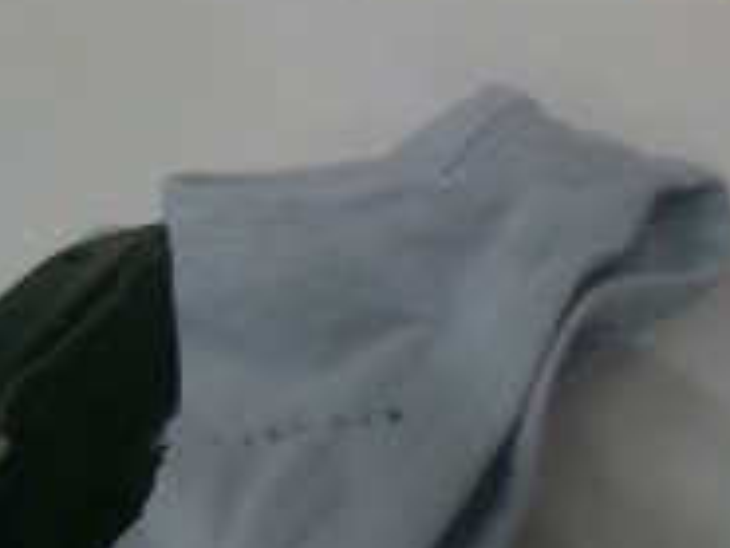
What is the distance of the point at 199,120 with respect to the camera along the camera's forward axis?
0.822 ft

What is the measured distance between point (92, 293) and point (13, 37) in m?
0.238

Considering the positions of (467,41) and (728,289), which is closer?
(728,289)

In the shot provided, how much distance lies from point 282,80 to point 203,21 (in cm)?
4.1

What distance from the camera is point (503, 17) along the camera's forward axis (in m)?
0.248

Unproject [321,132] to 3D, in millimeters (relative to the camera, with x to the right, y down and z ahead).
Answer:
(-11, -40, 239)

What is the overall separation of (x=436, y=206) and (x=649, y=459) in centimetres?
7.1

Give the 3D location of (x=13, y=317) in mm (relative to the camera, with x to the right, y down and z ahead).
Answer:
(-30, 4, 76)

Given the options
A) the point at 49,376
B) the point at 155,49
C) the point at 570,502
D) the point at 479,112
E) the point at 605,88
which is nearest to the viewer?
the point at 49,376

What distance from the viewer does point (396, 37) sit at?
252 millimetres

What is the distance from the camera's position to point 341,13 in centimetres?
26.2

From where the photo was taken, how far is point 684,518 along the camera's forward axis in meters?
0.170

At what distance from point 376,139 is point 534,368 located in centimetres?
9.3

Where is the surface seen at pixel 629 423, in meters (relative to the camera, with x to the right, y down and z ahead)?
(0.057, 0.032, 0.181)

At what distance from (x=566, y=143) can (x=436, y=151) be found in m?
0.031

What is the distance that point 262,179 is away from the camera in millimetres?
214

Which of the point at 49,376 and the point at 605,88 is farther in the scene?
the point at 605,88

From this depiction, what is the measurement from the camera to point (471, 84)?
0.238 metres

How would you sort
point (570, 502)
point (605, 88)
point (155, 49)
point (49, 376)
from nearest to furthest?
point (49, 376)
point (570, 502)
point (605, 88)
point (155, 49)

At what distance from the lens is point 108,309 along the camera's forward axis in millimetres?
80

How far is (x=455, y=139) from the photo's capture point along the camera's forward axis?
20.2 centimetres
